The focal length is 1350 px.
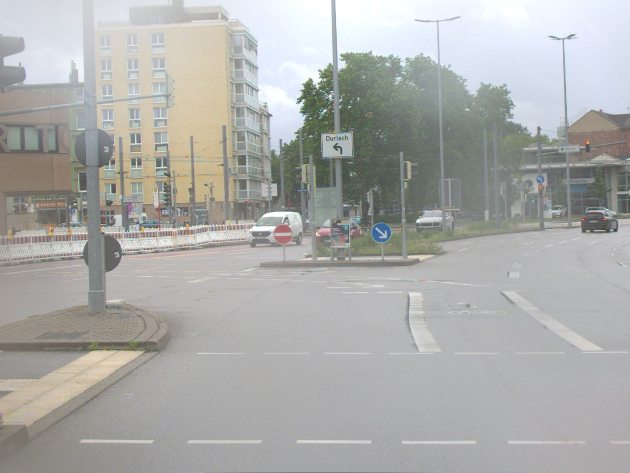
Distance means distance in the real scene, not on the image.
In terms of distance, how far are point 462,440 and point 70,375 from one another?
4885 mm

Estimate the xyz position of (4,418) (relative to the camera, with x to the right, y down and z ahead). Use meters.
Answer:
(-2.35, 1.36, 10.22)

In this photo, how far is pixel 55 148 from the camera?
212ft

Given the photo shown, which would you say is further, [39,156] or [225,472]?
[39,156]

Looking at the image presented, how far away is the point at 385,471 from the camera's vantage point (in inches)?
316

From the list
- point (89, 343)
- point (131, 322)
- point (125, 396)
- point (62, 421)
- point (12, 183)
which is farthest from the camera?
point (12, 183)

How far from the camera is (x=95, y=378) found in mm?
12687

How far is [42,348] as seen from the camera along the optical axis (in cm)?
1513

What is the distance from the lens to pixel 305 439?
30.7 feet

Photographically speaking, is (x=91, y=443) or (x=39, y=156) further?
(x=39, y=156)

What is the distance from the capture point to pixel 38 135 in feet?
210

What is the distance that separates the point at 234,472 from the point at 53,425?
7.35 feet

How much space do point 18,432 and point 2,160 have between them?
181ft

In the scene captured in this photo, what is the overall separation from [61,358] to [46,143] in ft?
168

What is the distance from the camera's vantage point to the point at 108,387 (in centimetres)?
1198

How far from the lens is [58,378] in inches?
497

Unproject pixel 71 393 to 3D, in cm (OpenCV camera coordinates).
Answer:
(-209, 134, 1160)

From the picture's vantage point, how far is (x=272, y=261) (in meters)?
40.1

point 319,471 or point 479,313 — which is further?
point 479,313

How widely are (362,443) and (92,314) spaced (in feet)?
36.6

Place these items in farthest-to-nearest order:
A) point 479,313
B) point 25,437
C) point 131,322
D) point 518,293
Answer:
1. point 518,293
2. point 479,313
3. point 131,322
4. point 25,437

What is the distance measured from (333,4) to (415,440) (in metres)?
31.9

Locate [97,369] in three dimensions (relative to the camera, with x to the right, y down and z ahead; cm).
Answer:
(-214, 130, 1329)
